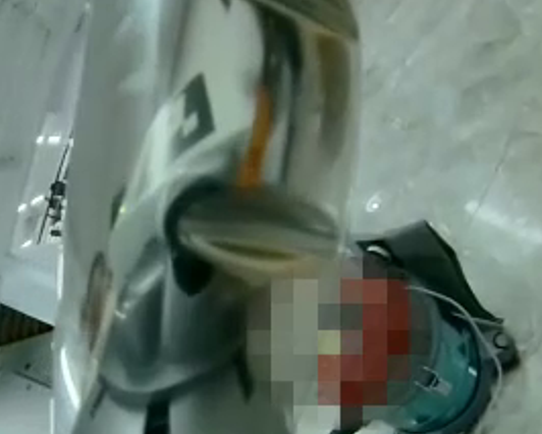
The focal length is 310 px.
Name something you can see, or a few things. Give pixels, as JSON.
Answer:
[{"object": "wand", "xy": [182, 182]}]

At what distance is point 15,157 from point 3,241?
1427 millimetres

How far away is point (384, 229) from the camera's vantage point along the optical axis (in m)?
1.370

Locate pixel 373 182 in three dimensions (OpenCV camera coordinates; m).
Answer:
(0.481, -0.166, 1.585)

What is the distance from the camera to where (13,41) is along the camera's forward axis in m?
2.361

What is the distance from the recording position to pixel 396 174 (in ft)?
4.792

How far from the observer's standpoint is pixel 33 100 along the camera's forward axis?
10.563 feet

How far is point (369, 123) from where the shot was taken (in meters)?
1.852

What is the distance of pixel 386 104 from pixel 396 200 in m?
0.653

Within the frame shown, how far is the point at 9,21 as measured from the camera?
216.2 cm

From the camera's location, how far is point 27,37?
8.461ft

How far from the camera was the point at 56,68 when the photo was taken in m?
3.418

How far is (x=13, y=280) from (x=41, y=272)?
0.908 meters

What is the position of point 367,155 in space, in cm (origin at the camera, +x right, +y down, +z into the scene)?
(49.8, -31.3, 173.5)
